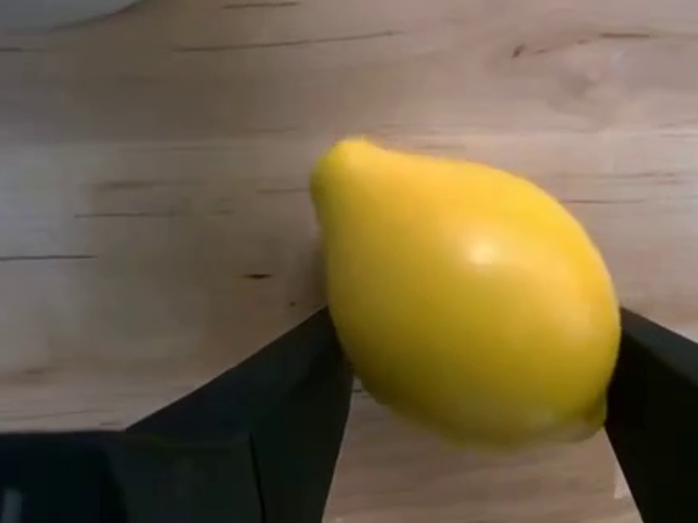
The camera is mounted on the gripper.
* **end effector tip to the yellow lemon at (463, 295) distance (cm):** 4.0
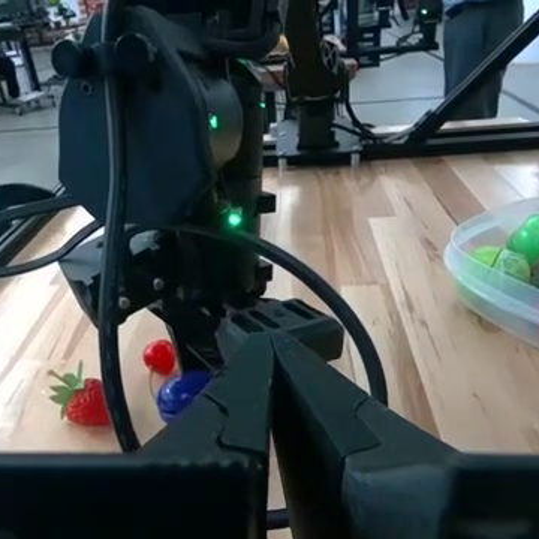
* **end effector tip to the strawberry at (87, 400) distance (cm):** 24.0
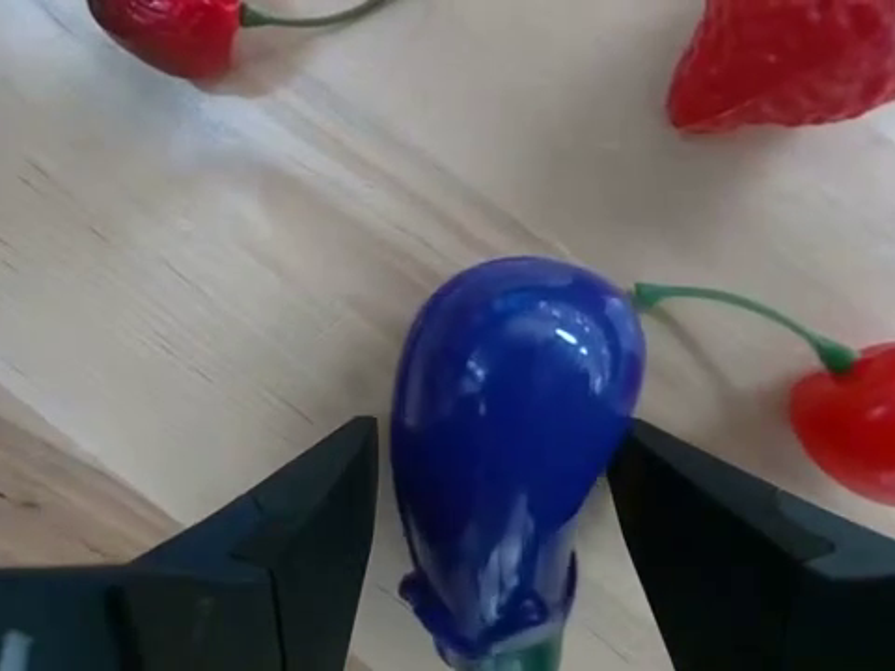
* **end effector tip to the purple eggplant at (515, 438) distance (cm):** 2.1
